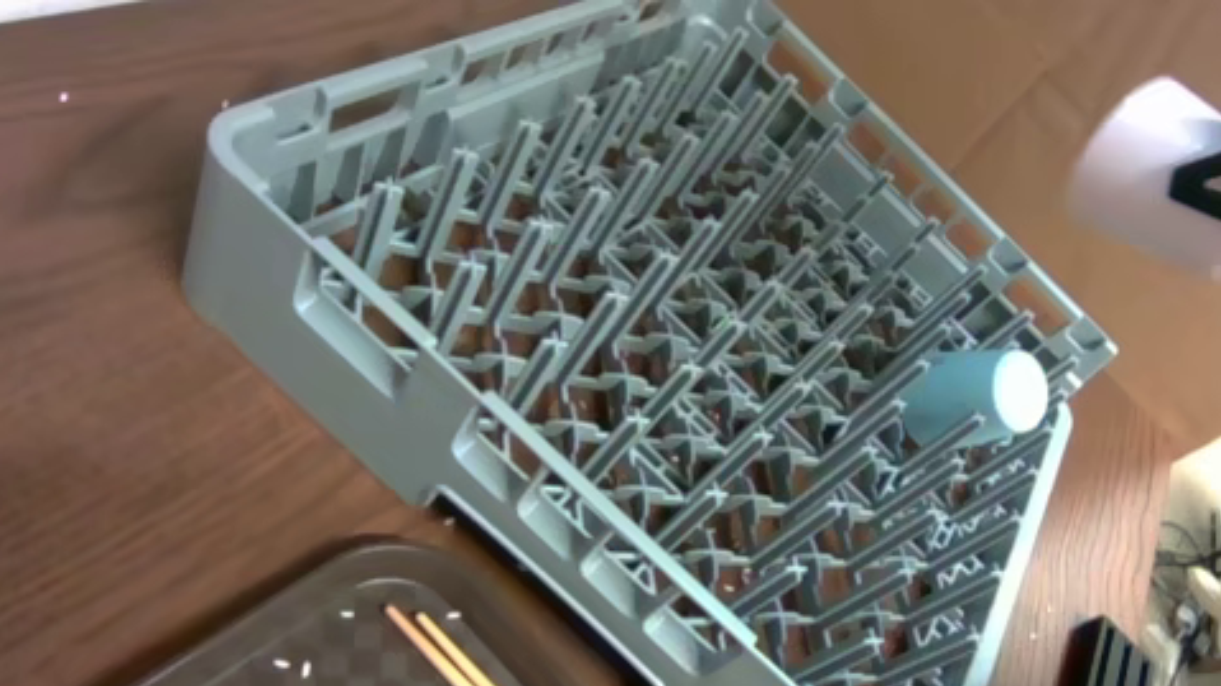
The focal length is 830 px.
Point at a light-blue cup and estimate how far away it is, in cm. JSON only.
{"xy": [990, 383], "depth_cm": 56.1}
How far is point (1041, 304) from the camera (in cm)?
71.6
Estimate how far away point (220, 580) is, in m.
0.35
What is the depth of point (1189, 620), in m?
2.41
